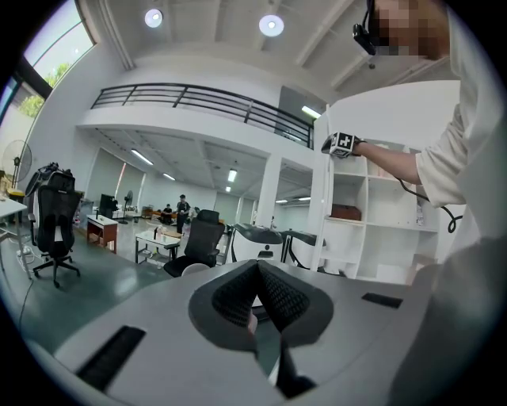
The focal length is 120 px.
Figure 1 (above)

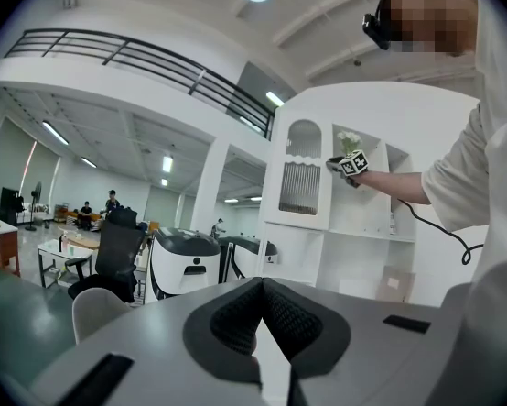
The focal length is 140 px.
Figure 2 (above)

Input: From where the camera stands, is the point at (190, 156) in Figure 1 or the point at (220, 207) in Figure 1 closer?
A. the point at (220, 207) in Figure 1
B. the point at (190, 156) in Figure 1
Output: B. the point at (190, 156) in Figure 1
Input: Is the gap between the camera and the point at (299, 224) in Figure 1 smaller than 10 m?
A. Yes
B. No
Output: A. Yes
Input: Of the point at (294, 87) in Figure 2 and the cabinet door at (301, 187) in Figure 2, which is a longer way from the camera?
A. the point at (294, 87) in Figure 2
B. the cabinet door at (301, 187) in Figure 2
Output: A. the point at (294, 87) in Figure 2
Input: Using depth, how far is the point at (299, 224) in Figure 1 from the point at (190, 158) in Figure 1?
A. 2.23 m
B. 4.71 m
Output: B. 4.71 m
